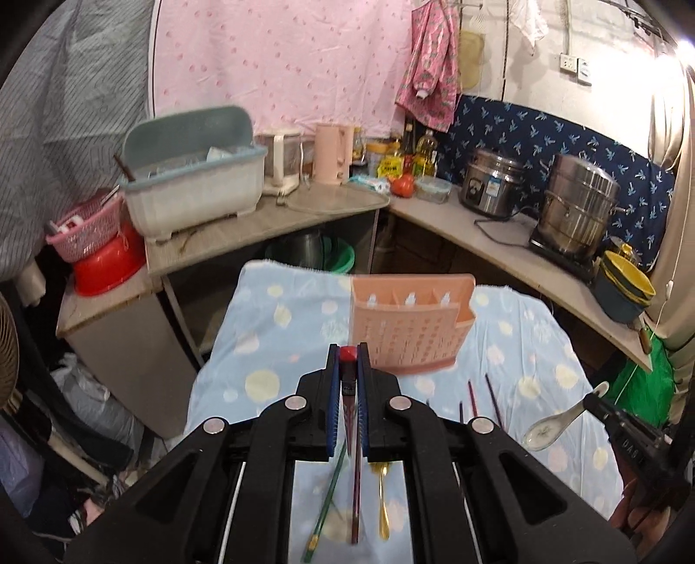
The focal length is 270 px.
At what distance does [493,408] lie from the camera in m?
0.35

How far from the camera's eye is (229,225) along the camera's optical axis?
0.67 meters

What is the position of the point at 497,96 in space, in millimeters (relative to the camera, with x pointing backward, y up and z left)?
(-974, 963, -771)

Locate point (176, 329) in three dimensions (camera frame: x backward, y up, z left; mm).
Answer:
(-665, -140, 507)

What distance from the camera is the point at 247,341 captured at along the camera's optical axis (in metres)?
0.42

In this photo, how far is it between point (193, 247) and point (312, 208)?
375mm

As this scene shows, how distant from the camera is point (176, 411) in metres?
0.77

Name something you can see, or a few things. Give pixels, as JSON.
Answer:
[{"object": "red chopstick", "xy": [348, 354]}]

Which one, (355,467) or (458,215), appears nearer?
(355,467)

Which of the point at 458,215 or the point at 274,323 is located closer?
the point at 274,323

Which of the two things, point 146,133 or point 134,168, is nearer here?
point 146,133

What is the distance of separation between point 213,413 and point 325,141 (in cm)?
93.7

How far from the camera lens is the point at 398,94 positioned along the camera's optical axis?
1032 millimetres

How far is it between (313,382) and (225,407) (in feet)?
1.06

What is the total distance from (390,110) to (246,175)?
0.94 metres

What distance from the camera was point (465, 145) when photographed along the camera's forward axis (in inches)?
46.36

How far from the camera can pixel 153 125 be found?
481 mm

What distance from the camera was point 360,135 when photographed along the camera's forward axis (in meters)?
1.15
